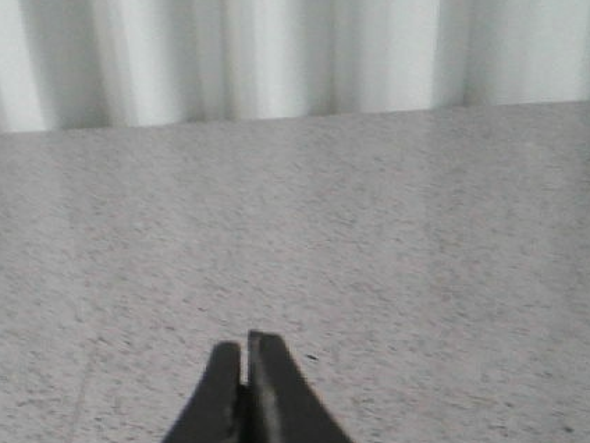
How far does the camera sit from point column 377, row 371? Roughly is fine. 37cm
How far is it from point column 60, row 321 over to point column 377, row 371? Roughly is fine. 19cm
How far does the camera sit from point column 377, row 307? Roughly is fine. 42cm
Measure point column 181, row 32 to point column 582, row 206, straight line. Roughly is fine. 38cm
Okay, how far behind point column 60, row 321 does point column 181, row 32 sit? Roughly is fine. 24cm
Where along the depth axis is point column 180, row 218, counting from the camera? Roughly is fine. 52cm
